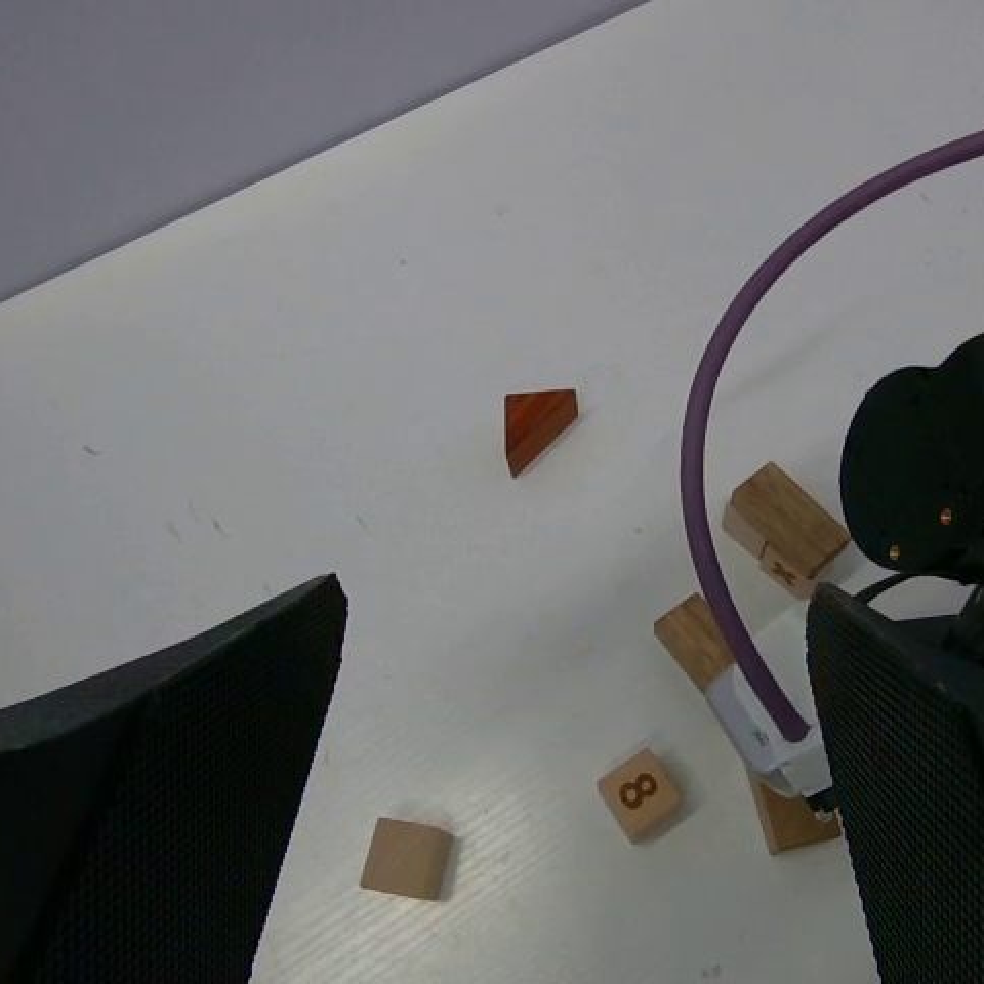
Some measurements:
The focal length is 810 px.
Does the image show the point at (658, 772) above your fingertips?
No.
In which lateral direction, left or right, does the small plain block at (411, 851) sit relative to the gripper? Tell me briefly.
Going by the photo, left.
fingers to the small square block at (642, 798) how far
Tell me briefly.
approx 252mm
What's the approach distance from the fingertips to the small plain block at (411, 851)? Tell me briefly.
Roughly 24mm.
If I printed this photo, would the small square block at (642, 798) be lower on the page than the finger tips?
Yes.
